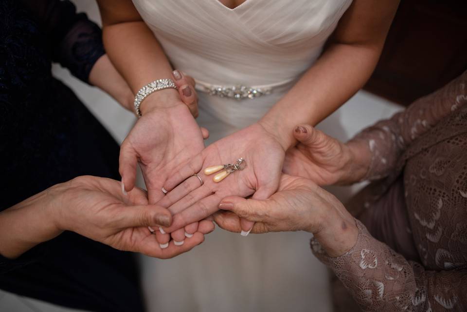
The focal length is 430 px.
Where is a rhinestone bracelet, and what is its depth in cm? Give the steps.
Location: (152, 89)
Opposite edges: (134, 103), (170, 79)
Size in the image = sqrt((170 - 134)^2 + (103 - 79)^2) = 43 px
Real size: about 6.0 cm
Distance from the camera = focal length * real size / size in the image = 430 * 6.0 / 43 = 60.0 cm
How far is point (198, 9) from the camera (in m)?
0.523
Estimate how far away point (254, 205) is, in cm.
48.0
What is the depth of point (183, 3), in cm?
51.9
